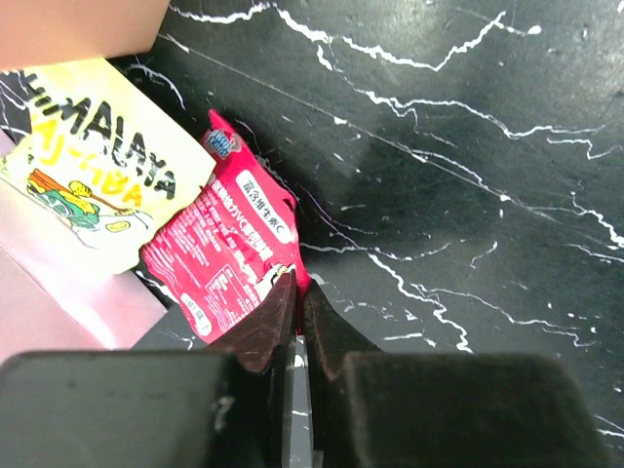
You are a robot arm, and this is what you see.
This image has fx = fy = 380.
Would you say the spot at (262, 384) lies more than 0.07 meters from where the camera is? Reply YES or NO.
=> NO.
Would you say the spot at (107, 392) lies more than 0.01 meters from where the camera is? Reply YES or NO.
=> YES.
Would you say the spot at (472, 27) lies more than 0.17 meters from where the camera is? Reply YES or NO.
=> NO.
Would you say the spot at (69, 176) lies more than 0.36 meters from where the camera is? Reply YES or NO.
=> NO.
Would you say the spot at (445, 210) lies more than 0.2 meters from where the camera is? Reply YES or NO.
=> NO.
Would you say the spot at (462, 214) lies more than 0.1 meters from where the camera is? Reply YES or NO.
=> YES.
